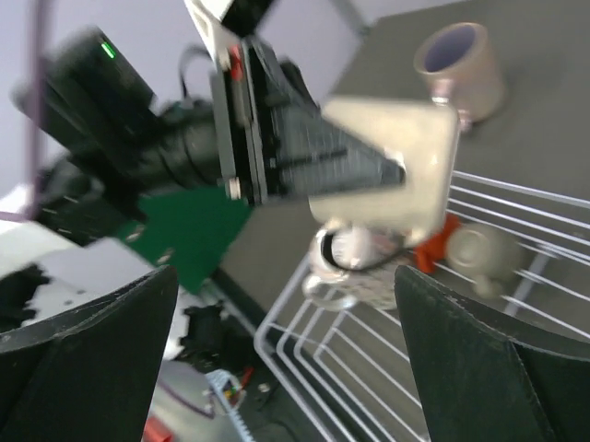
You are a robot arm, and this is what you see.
1. Which vertical direction in the frame gets the handle at 312,284 over to the rack at 341,363?
down
2. Determine whether the handle at 312,284 must be displaced right or left in the image frame to align with the gripper.
left
3. Looking at this shot, is the rack at 341,363 on the right side of the fingertips?
yes
